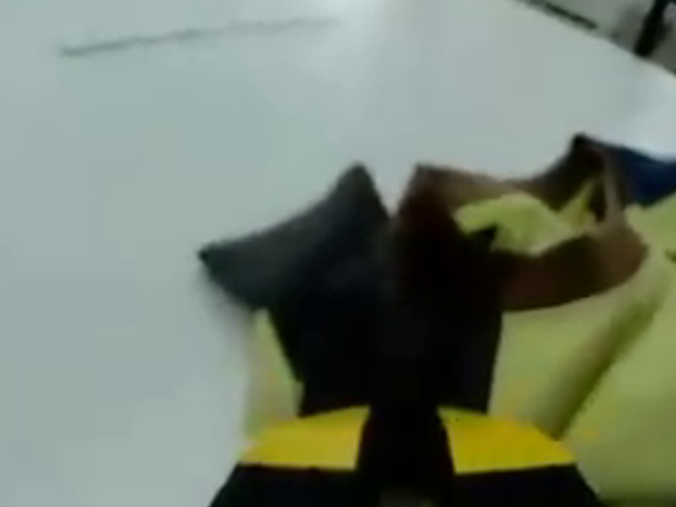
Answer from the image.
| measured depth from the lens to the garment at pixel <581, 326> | 13.3 cm |
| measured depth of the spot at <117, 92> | 34.4 cm |
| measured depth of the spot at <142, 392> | 18.0 cm |
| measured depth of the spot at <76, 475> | 14.9 cm |
